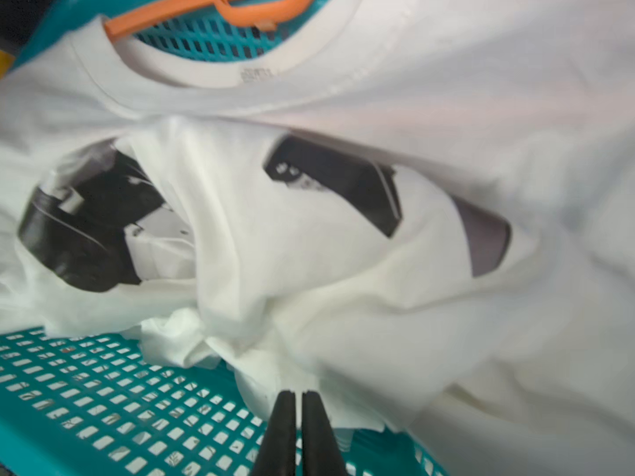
- Depth estimate for the point at (178, 433), please. Give it in cm. A rough figure will do. Leave out the unit.
= 14
- i need the depth for the crumpled white t-shirt at pixel (474, 97)
Give it in cm. A rough figure will do. Leave out the unit.
= 12
- Tell me which of the point at (1, 312) and the point at (66, 270) sits nearer to the lens.
= point at (66, 270)
- The point at (411, 106) is how far from the camera (cm)? A rough figure will do. Leave out the unit.
= 13
- Distance, the crumpled white t-shirt at pixel (474, 97) to the point at (177, 203) (cm)? A rough figure will do. Leave out the unit.
= 12
- Find the depth of the point at (177, 203). Give it in cm. A rough figure will do. Leave out the unit.
= 11
